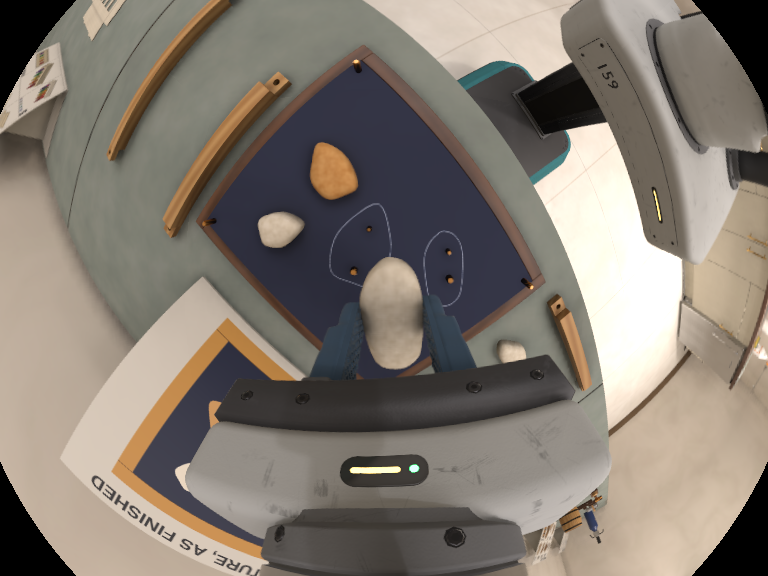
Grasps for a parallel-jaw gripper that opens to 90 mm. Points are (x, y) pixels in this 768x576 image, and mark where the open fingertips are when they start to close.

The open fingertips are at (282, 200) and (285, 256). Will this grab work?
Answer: Yes

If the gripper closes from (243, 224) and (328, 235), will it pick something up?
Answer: Yes

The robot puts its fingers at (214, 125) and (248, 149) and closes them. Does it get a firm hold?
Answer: Yes

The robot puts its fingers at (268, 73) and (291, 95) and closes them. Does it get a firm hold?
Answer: No

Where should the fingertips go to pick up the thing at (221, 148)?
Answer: [[212, 196], [219, 121]]

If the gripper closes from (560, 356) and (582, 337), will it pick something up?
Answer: Yes

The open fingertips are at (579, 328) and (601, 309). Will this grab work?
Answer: No

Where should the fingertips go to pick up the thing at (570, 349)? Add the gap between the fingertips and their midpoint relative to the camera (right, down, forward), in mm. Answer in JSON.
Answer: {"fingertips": [[561, 356], [582, 339]], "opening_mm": 40, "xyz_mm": [265, 84, 282]}

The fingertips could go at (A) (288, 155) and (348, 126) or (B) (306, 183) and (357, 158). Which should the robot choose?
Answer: B

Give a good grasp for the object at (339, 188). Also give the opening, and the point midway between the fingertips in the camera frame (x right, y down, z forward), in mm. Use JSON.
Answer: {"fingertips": [[302, 185], [362, 156]], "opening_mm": 58, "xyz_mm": [-45, -100, 198]}

